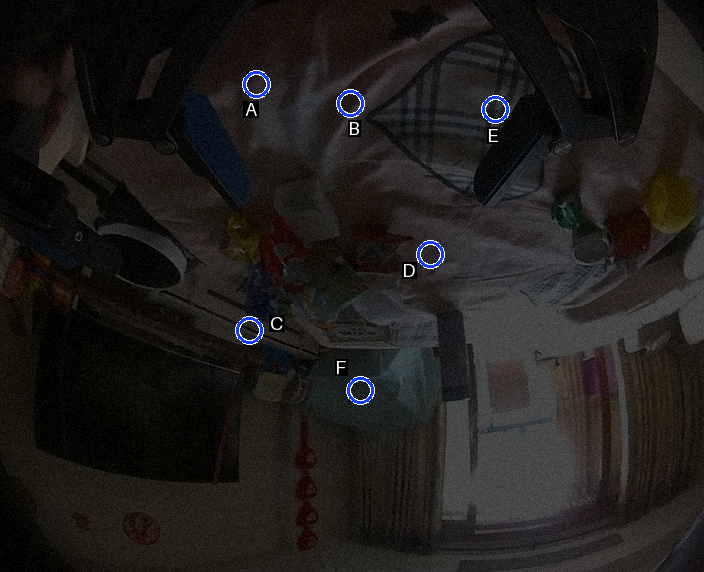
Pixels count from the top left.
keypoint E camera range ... 18 cm
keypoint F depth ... 181 cm
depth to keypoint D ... 39 cm
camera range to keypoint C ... 139 cm
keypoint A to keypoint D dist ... 31 cm
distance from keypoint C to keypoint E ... 149 cm
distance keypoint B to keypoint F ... 186 cm
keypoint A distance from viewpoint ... 16 cm
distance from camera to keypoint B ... 18 cm
